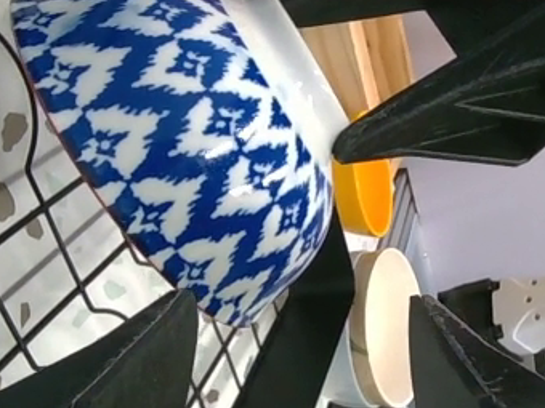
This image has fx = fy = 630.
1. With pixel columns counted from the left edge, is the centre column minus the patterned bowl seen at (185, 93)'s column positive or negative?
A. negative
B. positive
B.
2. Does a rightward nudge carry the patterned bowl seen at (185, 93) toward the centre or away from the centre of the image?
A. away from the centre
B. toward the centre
B.
